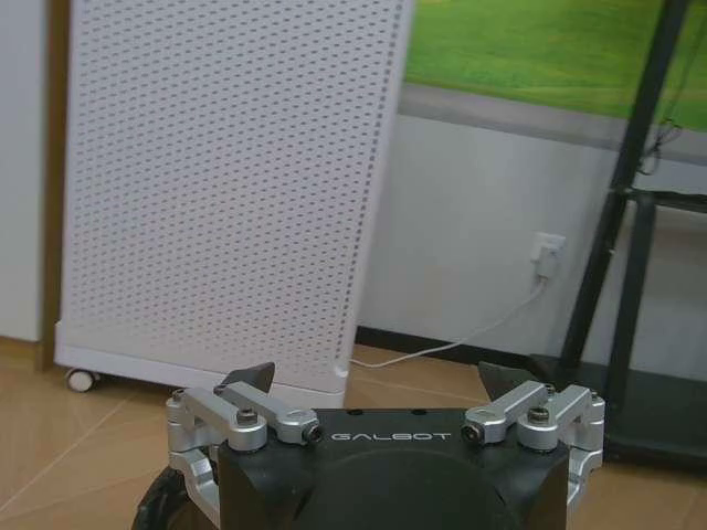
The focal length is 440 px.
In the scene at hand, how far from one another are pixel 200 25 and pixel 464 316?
1.005 meters

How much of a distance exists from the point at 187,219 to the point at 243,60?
28.4cm

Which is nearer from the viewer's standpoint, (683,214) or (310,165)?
(310,165)

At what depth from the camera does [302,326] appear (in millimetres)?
792

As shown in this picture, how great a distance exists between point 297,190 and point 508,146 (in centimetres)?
73.7

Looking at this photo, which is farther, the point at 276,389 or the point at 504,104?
the point at 504,104

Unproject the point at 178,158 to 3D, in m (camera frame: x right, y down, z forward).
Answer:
(-0.305, -0.195, 0.745)

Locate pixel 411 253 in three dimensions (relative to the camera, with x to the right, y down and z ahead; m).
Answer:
(0.165, -0.054, 1.290)

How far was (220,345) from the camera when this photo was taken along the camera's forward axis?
2.653 ft

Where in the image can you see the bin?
[156,507]

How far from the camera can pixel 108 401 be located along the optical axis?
33.09 inches

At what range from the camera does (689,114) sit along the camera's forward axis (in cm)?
117.5

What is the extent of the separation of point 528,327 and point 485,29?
0.854m

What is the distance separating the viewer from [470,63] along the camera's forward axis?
46.31 inches

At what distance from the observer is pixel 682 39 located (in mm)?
1139

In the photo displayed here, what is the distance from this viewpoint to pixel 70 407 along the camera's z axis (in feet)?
2.632

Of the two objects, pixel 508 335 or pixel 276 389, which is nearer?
pixel 276 389

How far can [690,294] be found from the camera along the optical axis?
1.273 m
